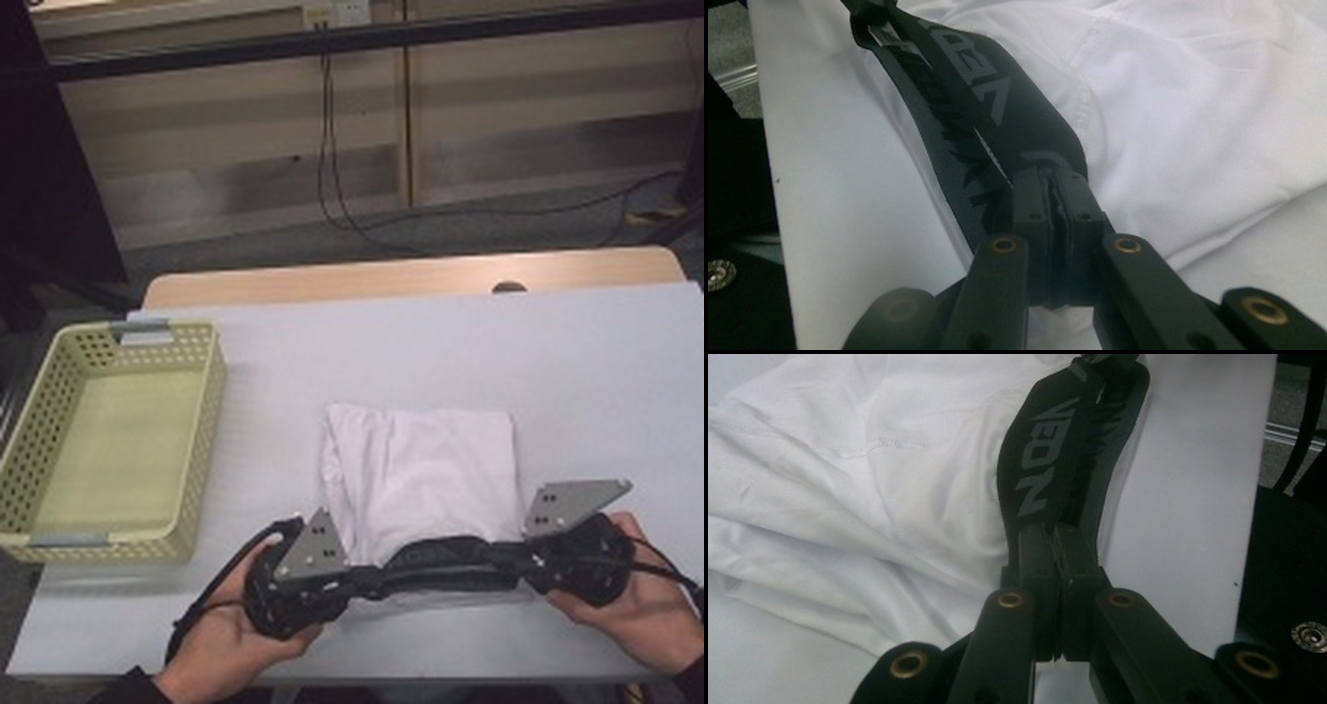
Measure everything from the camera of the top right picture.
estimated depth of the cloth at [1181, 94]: 7.1 inches
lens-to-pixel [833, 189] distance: 6.0 inches
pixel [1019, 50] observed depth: 7.7 inches
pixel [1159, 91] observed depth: 7.2 inches
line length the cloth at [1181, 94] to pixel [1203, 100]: 0.5 inches
